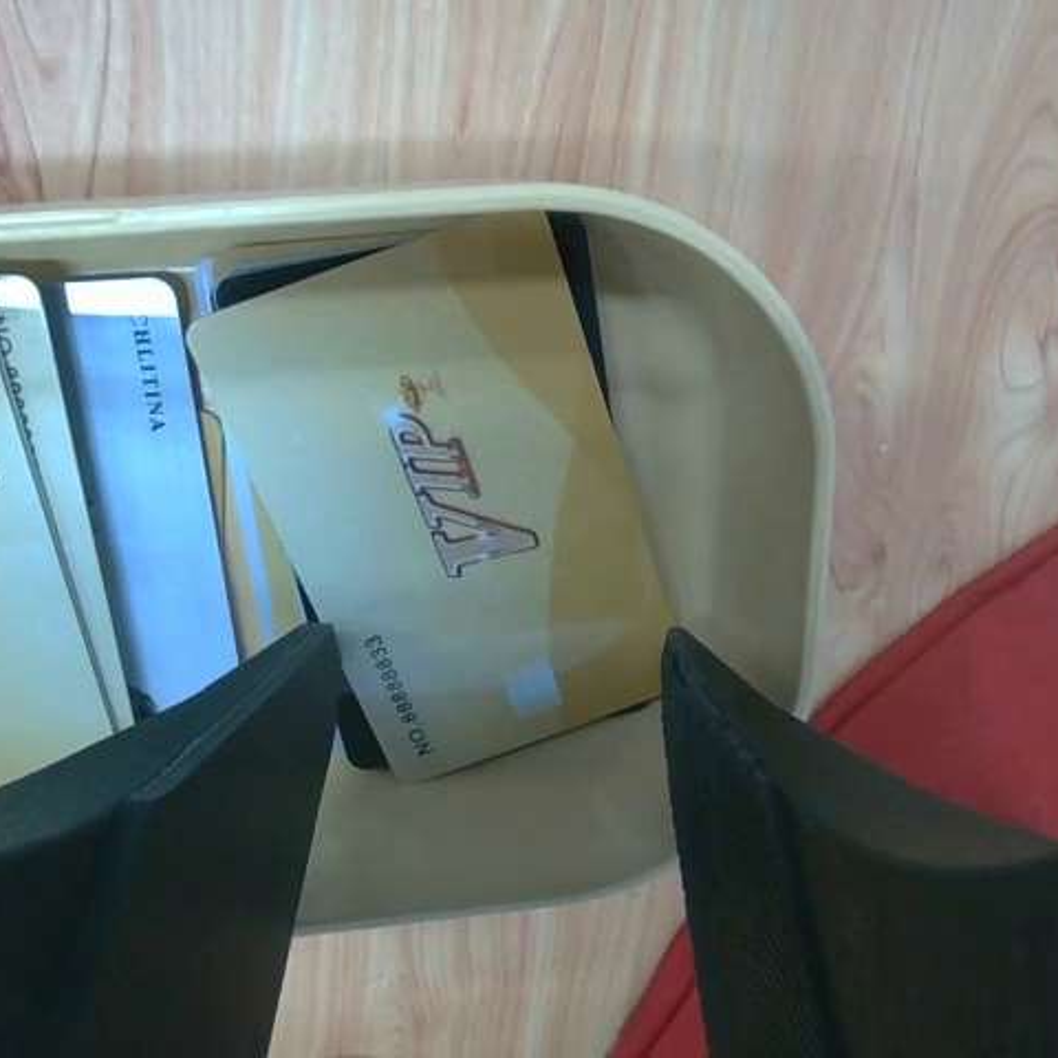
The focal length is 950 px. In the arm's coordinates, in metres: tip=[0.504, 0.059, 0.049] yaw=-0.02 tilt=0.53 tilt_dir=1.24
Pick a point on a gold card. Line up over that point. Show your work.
Gold card: pixel (402, 386)
Where the gripper would land: (485, 636)
Gap right in the image: about -0.012 m
Gap up in the image: about 0.041 m
Image right, in the arm's axes = (cos(yaw), sin(yaw)) = (cos(-0.02), sin(-0.02)) = (1.000, -0.020)
Image up, in the arm's axes = (-sin(yaw), cos(yaw)) = (0.020, 1.000)
Move = gap right * image right + gap up * image up = -0.012 * (1.000, -0.020) + 0.041 * (0.020, 1.000) = (-0.011, 0.041) m
Target = tip + move = (0.504, 0.059) + (-0.011, 0.041) = (0.493, 0.100) m
Distance to move = sqrt((-0.011)^2 + 0.041^2) = 0.042 m
Lined up before moving (within 0.02 m)? 0.042 >= 0.02, so no
